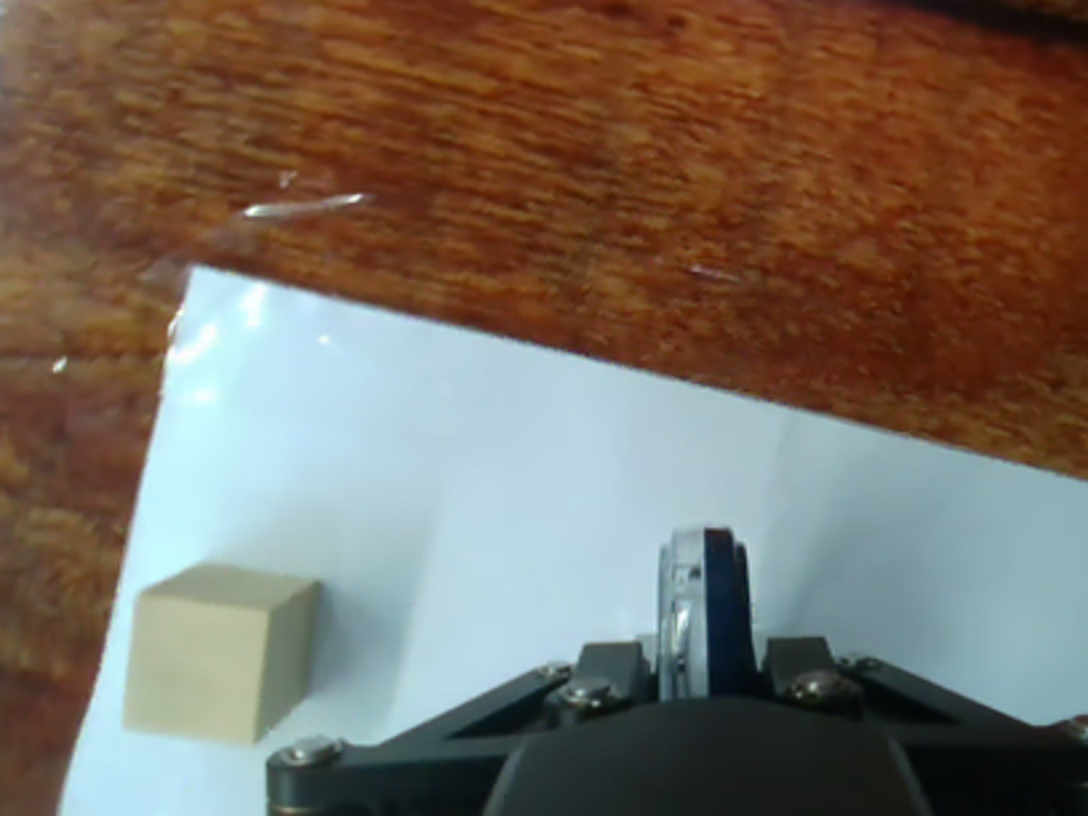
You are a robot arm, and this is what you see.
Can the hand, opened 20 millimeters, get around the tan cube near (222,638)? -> nope
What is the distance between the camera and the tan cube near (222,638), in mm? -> 264 millimeters
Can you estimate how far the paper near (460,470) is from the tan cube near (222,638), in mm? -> 63 millimeters
